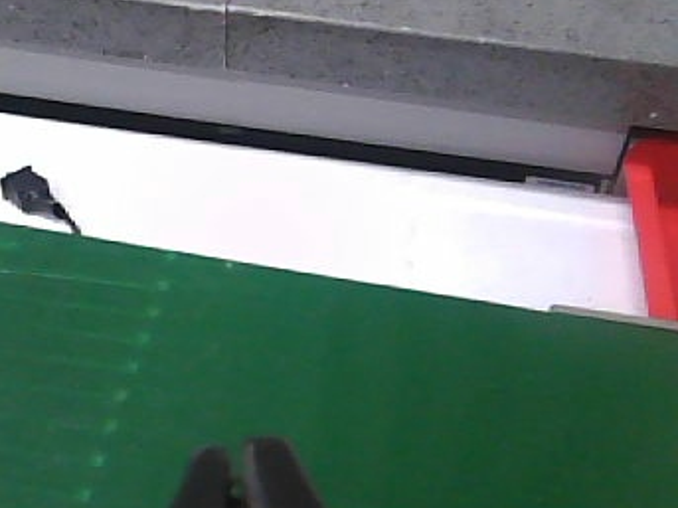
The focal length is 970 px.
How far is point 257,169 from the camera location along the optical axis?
569 millimetres

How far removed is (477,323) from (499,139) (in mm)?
202

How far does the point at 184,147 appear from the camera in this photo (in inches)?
22.80

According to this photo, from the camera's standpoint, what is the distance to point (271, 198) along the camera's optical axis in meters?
0.551

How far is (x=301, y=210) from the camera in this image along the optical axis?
547mm

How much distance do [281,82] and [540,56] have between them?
0.140m

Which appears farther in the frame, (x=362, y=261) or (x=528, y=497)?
(x=362, y=261)

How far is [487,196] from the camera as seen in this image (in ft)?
1.869

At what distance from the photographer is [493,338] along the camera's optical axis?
39.1cm

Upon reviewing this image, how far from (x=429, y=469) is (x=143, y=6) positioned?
305mm

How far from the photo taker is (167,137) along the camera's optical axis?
1.921ft

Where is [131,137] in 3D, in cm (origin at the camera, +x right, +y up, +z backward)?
(-12.6, 7.1, -58.1)

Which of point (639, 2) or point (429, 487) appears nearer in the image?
point (429, 487)

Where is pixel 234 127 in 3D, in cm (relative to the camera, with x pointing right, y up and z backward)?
(-6.3, 7.7, -58.7)

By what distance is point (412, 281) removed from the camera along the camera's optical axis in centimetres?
51.3

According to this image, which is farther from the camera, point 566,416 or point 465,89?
point 465,89

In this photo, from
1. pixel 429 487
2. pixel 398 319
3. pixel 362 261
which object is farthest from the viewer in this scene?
pixel 362 261

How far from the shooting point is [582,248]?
1.784 ft

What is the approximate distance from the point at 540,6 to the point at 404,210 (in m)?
0.130

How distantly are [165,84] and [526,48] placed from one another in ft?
0.685

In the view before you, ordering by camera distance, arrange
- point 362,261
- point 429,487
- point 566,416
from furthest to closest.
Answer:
point 362,261
point 566,416
point 429,487

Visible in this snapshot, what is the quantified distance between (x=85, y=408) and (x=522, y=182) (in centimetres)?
32.9

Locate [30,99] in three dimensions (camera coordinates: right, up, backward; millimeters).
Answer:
(-191, 96, -590)
